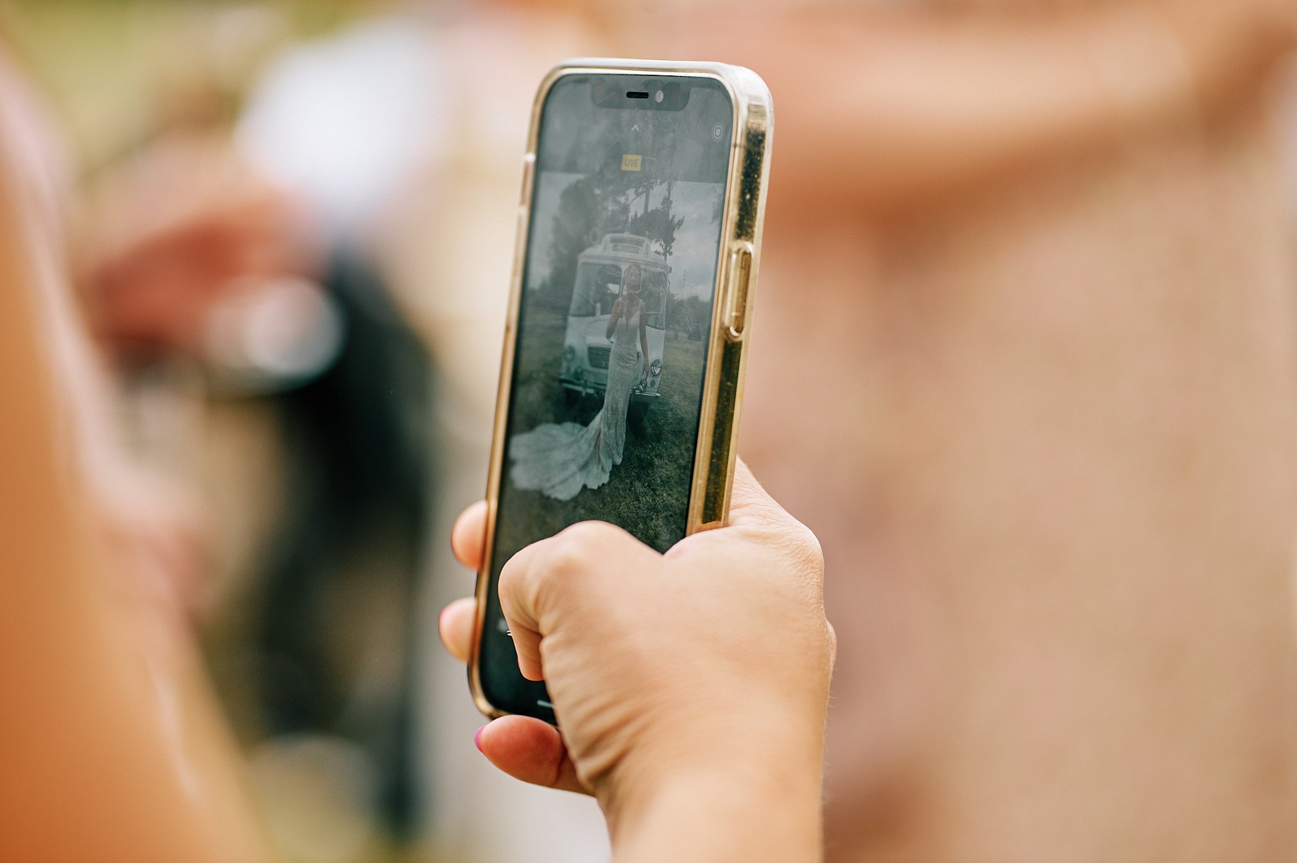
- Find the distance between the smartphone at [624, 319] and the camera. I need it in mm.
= 279
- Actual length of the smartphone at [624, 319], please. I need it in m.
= 0.153
